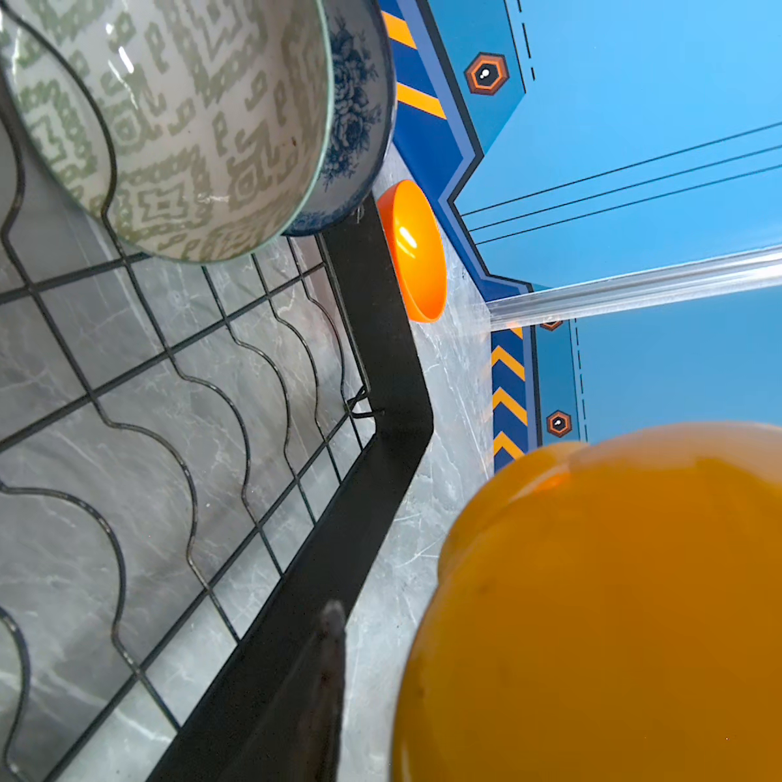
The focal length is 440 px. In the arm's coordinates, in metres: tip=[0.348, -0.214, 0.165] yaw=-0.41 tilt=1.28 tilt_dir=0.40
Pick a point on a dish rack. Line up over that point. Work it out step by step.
Dish rack: pixel (40, 421)
Going straight down, the gripper lands at: (12, 600)
Error right in the picture ≈ -0.013 m (measured parallel to the ground, though from here the point appears right of the landing spot)
Error up in the picture ≈ 0.053 m
Picture right, in the arm's axes = (cos(yaw), sin(yaw)) = (cos(-0.41), sin(-0.41)) = (0.917, -0.399)
Picture up, in the arm's axes = (-sin(yaw), cos(yaw)) = (0.399, 0.917)
Move = error right × picture right + error up × picture up = -0.013 × (0.917, -0.399) + 0.053 × (0.399, 0.917) = (0.009, 0.054) m
Target = tip + move = (0.348, -0.214) + (0.009, 0.054) = (0.357, -0.160) m
Distance to move = √(0.009² + 0.054²) = 0.055 m
Lined up already (within 0.02 m)? 0.055 ≥ 0.02, so no
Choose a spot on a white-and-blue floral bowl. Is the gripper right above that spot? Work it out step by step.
White-and-blue floral bowl: pixel (362, 123)
Going straight down, the gripper lands at: (12, 600)
Error right in the picture ≈ 0.058 m
Error up in the picture ≈ 0.207 m
Picture right, in the arm's axes = (cos(yaw), sin(yaw)) = (cos(-0.41), sin(-0.41)) = (0.917, -0.399)
Picture up, in the arm's axes = (-sin(yaw), cos(yaw)) = (0.399, 0.917)
Move = error right × picture right + error up × picture up = 0.058 × (0.917, -0.399) + 0.207 × (0.399, 0.917) = (0.136, 0.167) m
Target = tip + move = (0.348, -0.214) + (0.136, 0.167) = (0.484, -0.047) m
Distance to move = √(0.136² + 0.167²) = 0.215 m
Lined up (within 0.02 m)? 0.215 ≥ 0.02, so no
